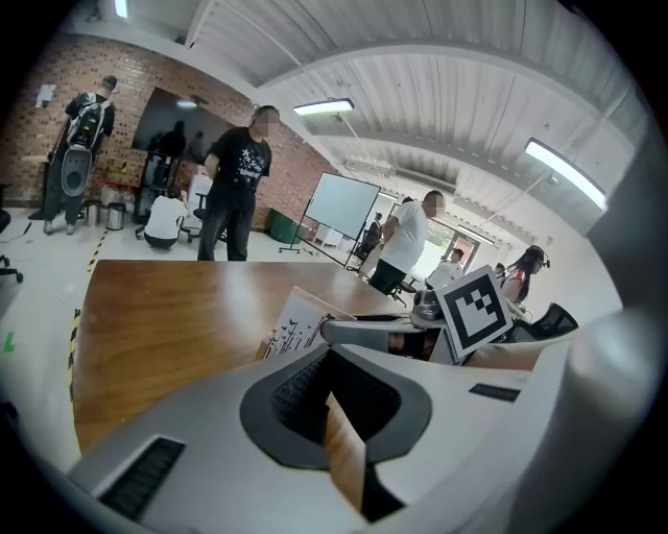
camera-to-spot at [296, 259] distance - 9.5 ft
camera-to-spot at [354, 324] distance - 0.5 ft
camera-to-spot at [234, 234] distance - 3.7 ft
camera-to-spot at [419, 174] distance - 9.4 ft
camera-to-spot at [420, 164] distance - 9.2 ft
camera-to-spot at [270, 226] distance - 11.3 ft
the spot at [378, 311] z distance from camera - 2.0 ft
